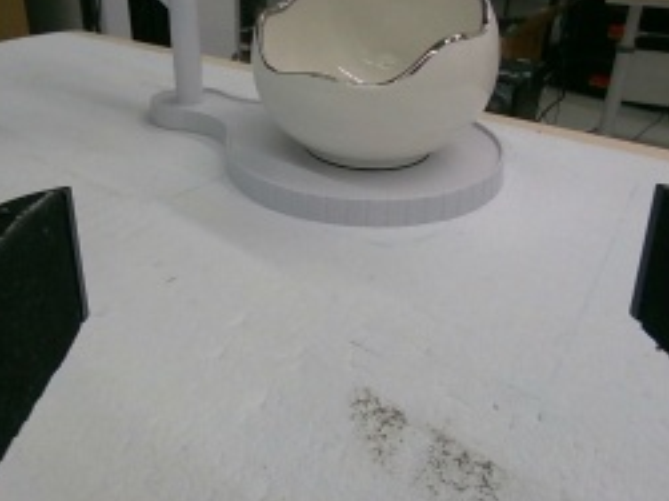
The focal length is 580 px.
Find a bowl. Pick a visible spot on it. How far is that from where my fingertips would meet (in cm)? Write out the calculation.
Where the fingertips would meet: pixel (340, 230), depth ≈ 11.2 cm
Bowl: pixel (377, 46), depth ≈ 36.5 cm
Forward = object depth − fingertip depth = 36.5 − 11.2 = 25.3 cm
Right of the fingertips ≈ 4.4 cm
Down from the fingertips ≈ -9.7 cm
Straight-line distance = √(forward² + right² + down²) = √(25.3² + 4.4² + (-9.7)²) = 27.5 cm
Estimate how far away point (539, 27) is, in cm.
249.2
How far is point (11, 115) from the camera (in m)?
0.441
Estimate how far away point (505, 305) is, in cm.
23.5
